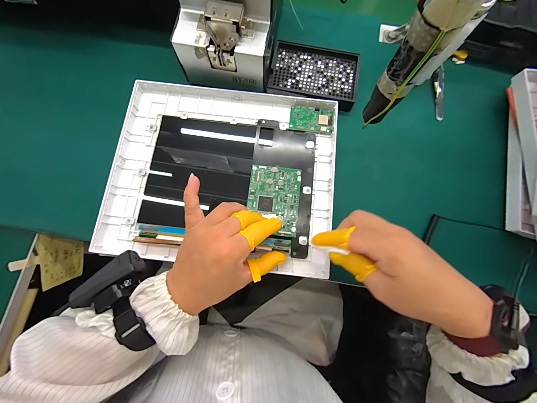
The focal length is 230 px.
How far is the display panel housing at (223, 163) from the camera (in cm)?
32.9
